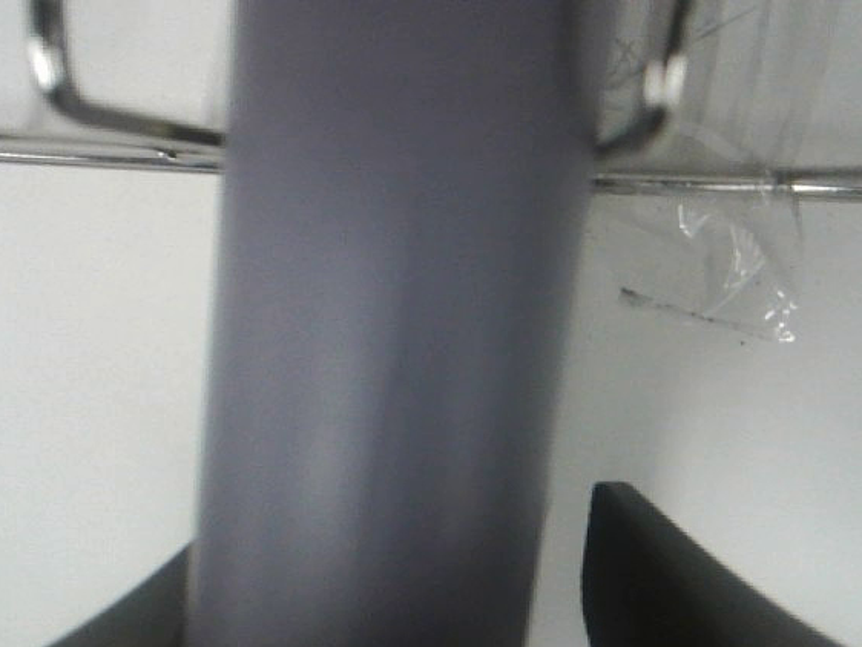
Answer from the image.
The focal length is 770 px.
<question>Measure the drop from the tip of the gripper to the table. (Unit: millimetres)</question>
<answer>The drop is 47 millimetres.</answer>
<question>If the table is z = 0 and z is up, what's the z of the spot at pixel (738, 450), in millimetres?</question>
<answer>It's 0 millimetres up.</answer>
